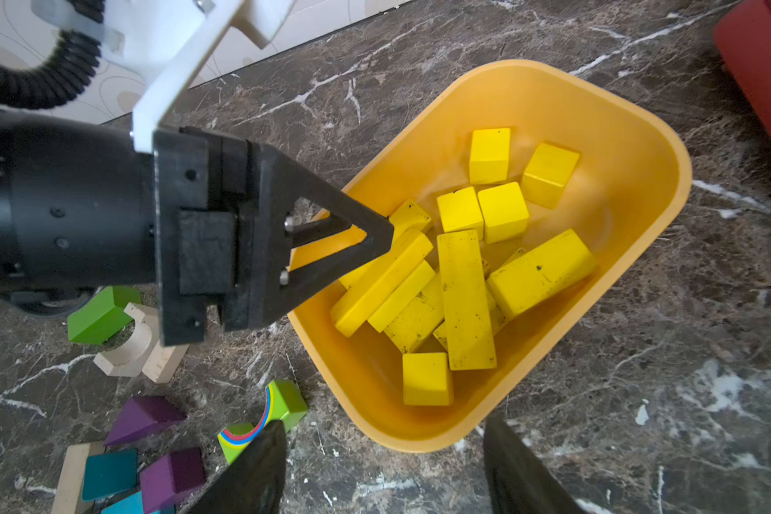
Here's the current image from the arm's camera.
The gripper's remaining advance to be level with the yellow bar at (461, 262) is 0.129 meters.
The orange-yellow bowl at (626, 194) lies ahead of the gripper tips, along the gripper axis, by 0.147 meters.
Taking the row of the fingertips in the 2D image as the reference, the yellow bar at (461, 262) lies above it.
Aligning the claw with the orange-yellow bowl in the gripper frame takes 0.169 meters to the right and 0.034 meters up.
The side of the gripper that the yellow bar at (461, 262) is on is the right.
